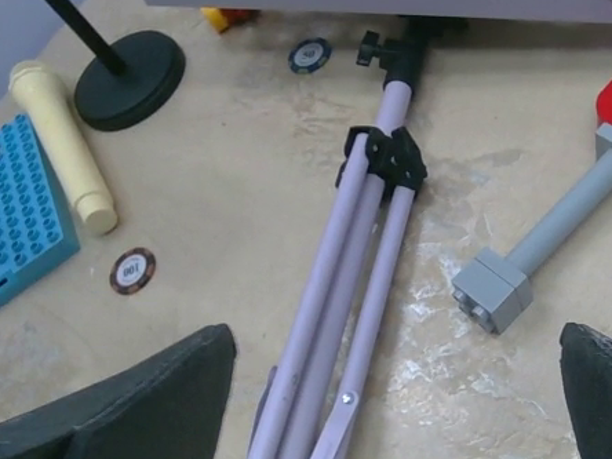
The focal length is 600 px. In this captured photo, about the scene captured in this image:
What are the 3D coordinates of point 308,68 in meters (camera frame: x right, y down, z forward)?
(0.004, -0.136, 0.521)

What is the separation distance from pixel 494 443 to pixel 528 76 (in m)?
0.26

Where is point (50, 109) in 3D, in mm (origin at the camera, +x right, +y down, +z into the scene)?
(-228, -108, 591)

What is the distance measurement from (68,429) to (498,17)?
37.6cm

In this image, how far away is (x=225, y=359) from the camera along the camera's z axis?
14.6cm

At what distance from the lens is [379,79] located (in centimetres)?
48.0

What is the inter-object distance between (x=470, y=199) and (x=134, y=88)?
0.35 m

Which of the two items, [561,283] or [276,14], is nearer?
[561,283]

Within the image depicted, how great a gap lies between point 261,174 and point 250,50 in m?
0.15

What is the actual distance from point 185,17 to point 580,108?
0.42 m

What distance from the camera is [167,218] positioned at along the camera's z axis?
0.50 m

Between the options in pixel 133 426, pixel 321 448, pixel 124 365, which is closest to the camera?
pixel 133 426

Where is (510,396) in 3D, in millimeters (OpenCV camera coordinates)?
(112, 91, 311)

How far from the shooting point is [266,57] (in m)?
0.56

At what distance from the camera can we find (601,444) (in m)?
0.11

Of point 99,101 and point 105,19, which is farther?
point 105,19

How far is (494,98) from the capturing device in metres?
0.42

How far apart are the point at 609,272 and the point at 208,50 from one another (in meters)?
0.43

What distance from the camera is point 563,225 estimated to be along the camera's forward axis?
1.062ft

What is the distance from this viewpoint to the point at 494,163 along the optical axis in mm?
393

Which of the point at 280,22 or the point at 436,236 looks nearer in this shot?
the point at 436,236

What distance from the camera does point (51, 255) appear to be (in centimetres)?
52.0

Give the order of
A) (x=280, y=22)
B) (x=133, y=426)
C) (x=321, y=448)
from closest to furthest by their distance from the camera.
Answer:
1. (x=133, y=426)
2. (x=321, y=448)
3. (x=280, y=22)
